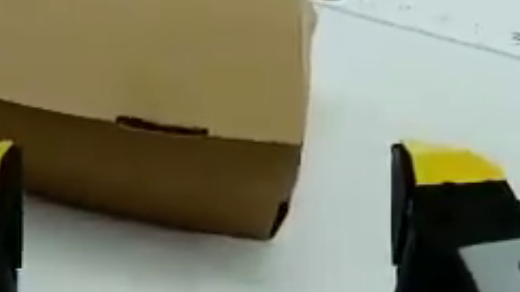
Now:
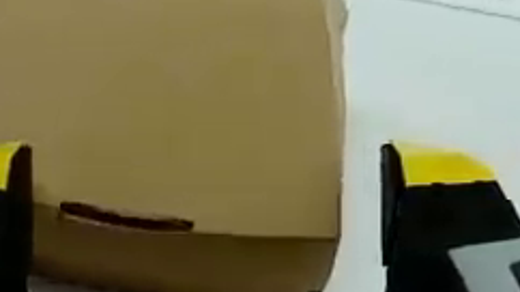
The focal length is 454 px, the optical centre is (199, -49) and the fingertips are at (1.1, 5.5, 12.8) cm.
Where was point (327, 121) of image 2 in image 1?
[296, 101]
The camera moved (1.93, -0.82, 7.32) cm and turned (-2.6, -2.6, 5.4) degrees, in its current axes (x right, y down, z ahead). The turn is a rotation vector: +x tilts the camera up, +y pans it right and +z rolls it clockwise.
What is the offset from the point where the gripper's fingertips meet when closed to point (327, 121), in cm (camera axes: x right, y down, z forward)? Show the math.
Match in image 1: (296, 101)
Lens distortion: too large to triangulate
Estimated depth ~ 13.4 cm
Right of the camera ~ 4.1 cm
Down from the camera ~ 5.4 cm
From the fingertips = (right, down, depth) - fingertips = (4.1, 5.4, 13.4) - (1.1, 5.5, 12.8) = (3.0, -0.1, 0.6) cm
Between the fingers? maybe
